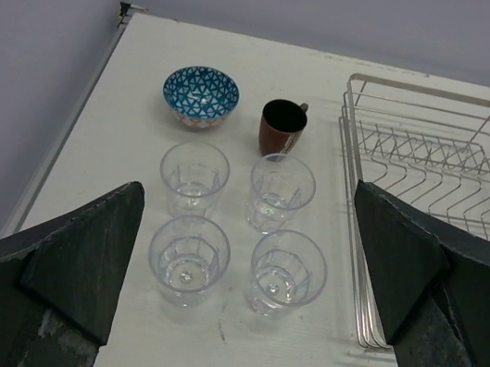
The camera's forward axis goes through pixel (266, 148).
<question>Determine the 3D coordinates of the brown mug in the camera frame, defined as x forward, y left, z up, and express them in meters.</question>
<answer>(0.560, -0.027, 0.041)</answer>
